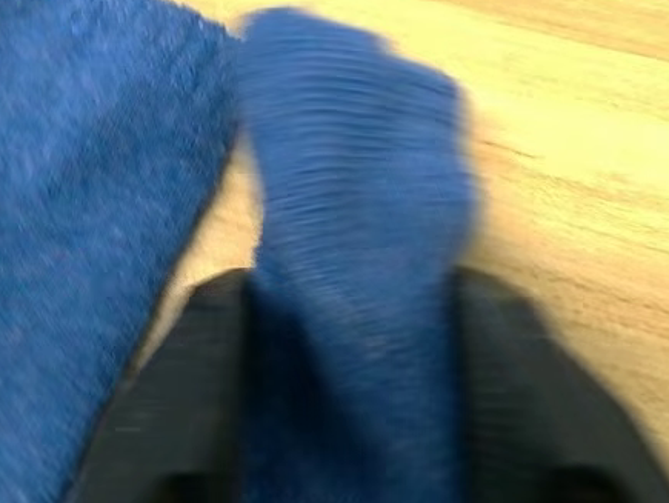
How much farther from the camera is the surface at (x=480, y=169) than the surface at (x=334, y=197)? Measure in mm.
Answer: 26 millimetres.
How much farther from the camera is the surface at (x=252, y=166) than the surface at (x=183, y=317)? Measure in mm.
Answer: 28 millimetres.
How much farther from the camera is the surface at (x=509, y=25) than the surface at (x=86, y=83)? Measure in mm.
Answer: 22 millimetres.
Depth to the surface at (x=552, y=162), please. Measure in mm.
Answer: 120 millimetres.
Using depth, how far is the surface at (x=509, y=25) from the surface at (x=480, y=169)? Measure in mm.
Answer: 36 millimetres.
